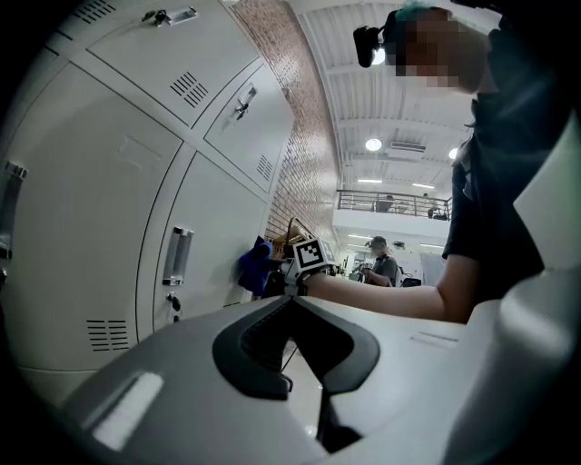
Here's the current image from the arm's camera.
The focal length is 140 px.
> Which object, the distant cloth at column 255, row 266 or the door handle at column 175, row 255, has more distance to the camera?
the distant cloth
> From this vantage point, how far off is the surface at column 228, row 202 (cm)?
30.2cm
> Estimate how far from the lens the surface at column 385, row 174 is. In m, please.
4.651m
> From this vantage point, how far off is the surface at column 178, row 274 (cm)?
20.6cm
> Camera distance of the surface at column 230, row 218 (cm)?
31.4cm
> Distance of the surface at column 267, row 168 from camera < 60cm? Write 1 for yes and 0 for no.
1
